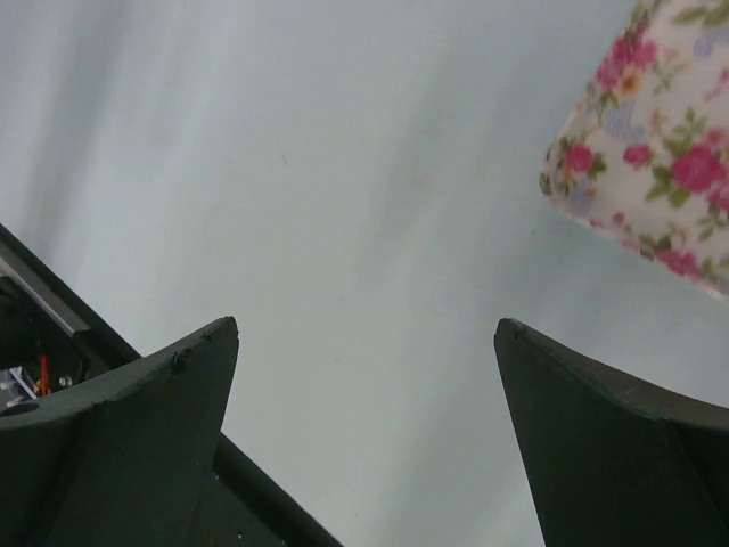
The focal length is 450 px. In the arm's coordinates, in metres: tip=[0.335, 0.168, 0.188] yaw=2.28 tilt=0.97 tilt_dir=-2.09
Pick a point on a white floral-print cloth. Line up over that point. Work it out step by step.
White floral-print cloth: pixel (661, 149)
Where the gripper would land: (480, 300)
Error right in the picture ≈ 0.105 m
Error up in the picture ≈ 0.087 m
Picture right, in the arm's axes = (cos(yaw), sin(yaw)) = (cos(2.28), sin(2.28)) = (-0.651, 0.759)
Picture up, in the arm's axes = (-sin(yaw), cos(yaw)) = (-0.759, -0.651)
Move = error right × picture right + error up × picture up = 0.105 × (-0.651, 0.759) + 0.087 × (-0.759, -0.651) = (-0.134, 0.023) m
Goal = tip + move = (0.335, 0.168) + (-0.134, 0.023) = (0.201, 0.191) m
Length of the move = √((-0.134)² + 0.023²) = 0.136 m
Lined up before moving (within 0.02 m)? 0.136 ≥ 0.02, so no
